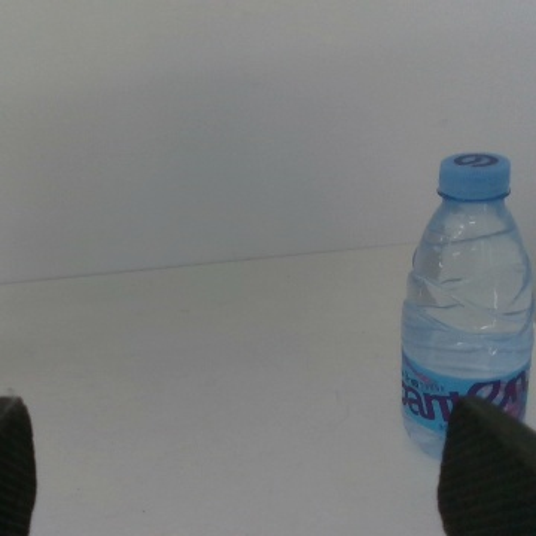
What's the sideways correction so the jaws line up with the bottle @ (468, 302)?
right by 12.6 cm
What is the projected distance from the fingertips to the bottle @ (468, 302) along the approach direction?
21.0 cm
